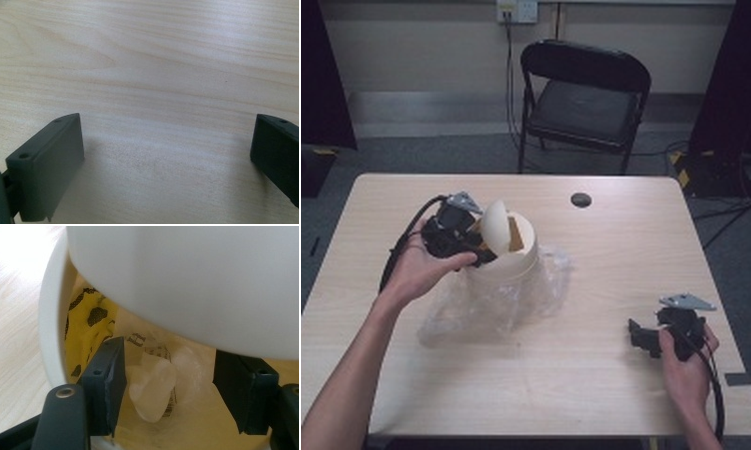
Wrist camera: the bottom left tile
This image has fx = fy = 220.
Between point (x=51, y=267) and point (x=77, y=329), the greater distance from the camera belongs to point (x=77, y=329).
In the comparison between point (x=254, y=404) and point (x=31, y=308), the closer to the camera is point (x=254, y=404).
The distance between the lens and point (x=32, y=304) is 27 cm.
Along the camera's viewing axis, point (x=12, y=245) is 30 cm out.
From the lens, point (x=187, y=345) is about 23 cm away.
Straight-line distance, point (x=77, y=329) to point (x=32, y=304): 17 cm.
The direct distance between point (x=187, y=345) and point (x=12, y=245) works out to 28 cm.
